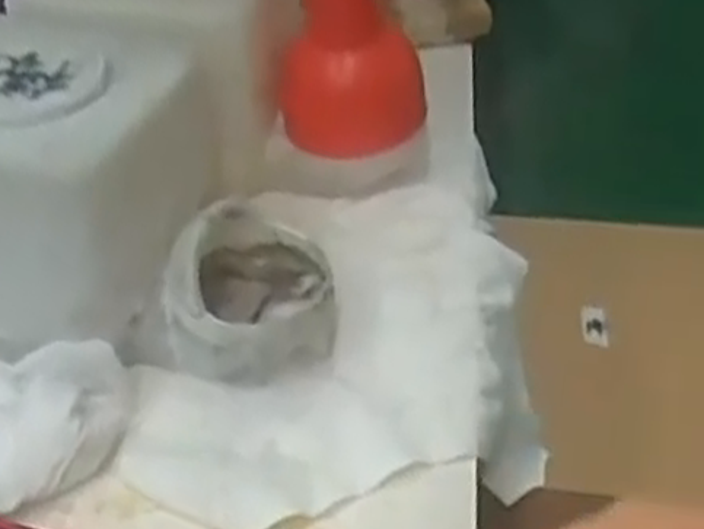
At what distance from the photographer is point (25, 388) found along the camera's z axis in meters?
0.46

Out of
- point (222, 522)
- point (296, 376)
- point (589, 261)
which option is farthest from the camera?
point (589, 261)

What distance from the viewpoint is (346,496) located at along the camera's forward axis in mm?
442

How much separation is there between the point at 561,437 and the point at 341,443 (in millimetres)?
547

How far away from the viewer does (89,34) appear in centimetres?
47.6

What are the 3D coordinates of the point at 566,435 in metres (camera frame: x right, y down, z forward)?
(0.175, 0.139, 0.964)

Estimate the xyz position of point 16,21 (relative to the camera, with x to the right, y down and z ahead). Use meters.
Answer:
(-0.146, -0.106, 0.491)

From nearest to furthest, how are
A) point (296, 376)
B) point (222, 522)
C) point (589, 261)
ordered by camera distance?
point (222, 522) < point (296, 376) < point (589, 261)

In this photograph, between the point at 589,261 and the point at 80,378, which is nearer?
the point at 80,378

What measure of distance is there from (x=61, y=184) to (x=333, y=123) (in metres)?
0.17

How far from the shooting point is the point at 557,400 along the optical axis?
3.091 feet

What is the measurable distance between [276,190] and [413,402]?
14.3 cm

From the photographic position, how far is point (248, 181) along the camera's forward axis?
56.1 cm

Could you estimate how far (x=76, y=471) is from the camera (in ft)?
1.43

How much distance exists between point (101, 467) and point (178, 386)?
0.05 metres

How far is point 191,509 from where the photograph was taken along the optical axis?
0.43 m

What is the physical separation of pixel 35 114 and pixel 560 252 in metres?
0.49

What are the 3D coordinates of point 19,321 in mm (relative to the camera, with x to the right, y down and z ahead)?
(-136, 23, 467)

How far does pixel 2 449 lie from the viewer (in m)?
0.43

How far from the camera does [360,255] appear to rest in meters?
0.54

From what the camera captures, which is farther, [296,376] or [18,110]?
[296,376]

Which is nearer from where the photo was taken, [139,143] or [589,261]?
[139,143]

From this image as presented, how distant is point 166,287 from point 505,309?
6.07 inches
